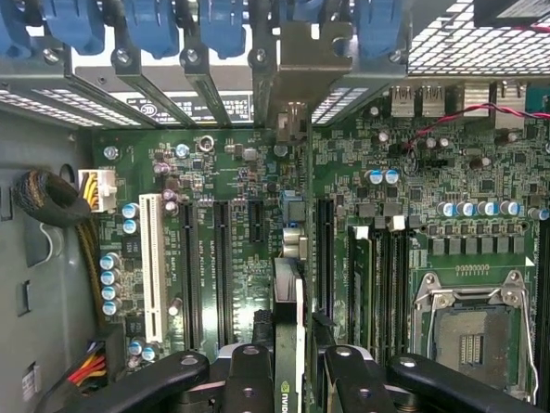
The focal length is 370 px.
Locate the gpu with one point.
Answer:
[288,354]

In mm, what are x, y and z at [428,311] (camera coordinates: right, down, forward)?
(96, 66, 229)

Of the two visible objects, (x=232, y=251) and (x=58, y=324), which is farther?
(x=232, y=251)

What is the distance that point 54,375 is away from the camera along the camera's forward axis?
0.588 feet

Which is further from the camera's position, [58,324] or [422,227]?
[422,227]

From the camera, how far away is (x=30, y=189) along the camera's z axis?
0.152m

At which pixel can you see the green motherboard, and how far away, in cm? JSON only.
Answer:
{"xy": [229, 177], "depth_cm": 21.9}

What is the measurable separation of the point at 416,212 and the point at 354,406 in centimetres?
16.9

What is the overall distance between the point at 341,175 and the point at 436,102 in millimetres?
67

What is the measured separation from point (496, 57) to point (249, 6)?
0.115 metres

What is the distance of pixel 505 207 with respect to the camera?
224 mm

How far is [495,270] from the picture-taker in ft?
0.755

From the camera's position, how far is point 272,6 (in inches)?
4.01

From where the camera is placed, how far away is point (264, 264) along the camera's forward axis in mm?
223

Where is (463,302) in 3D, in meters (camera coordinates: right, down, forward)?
(0.119, 0.061, 0.230)

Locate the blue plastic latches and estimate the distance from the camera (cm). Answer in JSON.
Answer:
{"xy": [155, 20], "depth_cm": 9.3}

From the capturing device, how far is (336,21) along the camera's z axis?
0.343ft

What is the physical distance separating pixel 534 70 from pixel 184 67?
0.171 metres

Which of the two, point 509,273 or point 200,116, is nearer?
point 200,116

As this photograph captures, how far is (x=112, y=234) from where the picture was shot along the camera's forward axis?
0.215 m
